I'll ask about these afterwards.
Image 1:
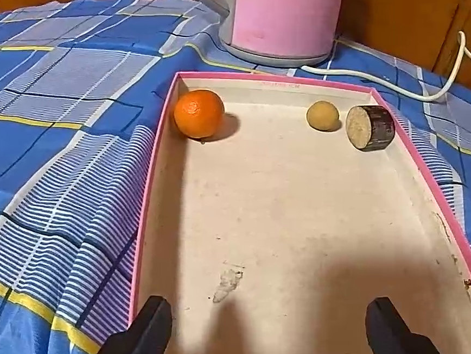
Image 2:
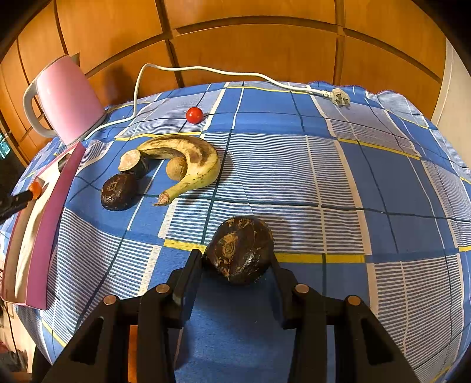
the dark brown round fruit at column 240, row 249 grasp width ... 40 millimetres
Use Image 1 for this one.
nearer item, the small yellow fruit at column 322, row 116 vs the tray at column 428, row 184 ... the tray
